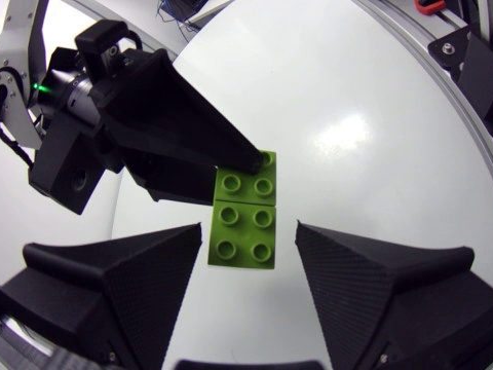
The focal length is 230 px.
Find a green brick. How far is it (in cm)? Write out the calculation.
Pixel: (242, 234)
Edges: (211, 232), (274, 238)
Size in pixels = sqrt((274 - 211)^2 + (238 - 232)^2) = 63 px
Real size ≈ 3.0 cm
Depth = focal length * real size / size in pixels = 230 * 3.0 / 63 = 11.0 cm
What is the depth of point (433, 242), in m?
0.141
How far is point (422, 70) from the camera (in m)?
0.194
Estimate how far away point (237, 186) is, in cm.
11.4
